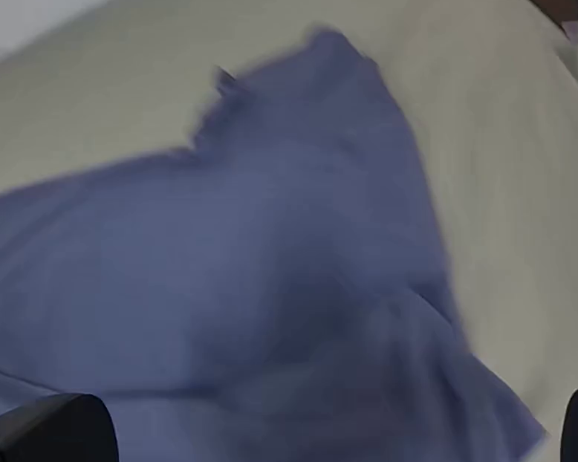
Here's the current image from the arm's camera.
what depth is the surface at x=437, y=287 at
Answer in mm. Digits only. 246
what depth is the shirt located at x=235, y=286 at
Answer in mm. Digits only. 286
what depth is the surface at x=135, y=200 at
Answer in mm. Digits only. 380
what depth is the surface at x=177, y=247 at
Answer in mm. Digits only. 325
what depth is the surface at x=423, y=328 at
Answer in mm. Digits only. 223
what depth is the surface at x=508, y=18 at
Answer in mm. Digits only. 398
